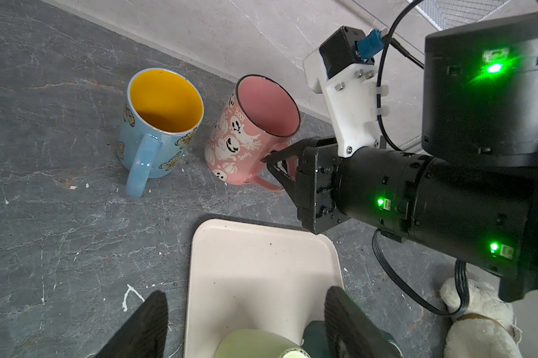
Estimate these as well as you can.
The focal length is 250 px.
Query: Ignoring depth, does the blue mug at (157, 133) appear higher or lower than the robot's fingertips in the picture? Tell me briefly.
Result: In the picture, the blue mug at (157, 133) appears higher than the robot's fingertips.
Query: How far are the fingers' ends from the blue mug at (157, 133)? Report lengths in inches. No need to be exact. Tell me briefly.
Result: From the end effector fingertips to the blue mug at (157, 133) it is 8 inches.
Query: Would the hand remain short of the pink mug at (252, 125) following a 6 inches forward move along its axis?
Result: yes
